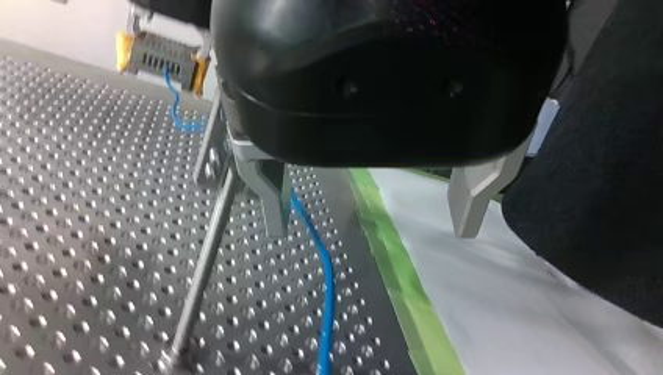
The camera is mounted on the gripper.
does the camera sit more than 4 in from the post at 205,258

yes

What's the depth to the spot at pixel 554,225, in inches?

26.9 in

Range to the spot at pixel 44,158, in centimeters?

37.2 cm

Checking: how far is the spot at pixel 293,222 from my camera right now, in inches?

17.0 in

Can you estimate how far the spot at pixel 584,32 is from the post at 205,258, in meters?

1.032 m

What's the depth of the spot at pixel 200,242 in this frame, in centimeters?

35.6 cm

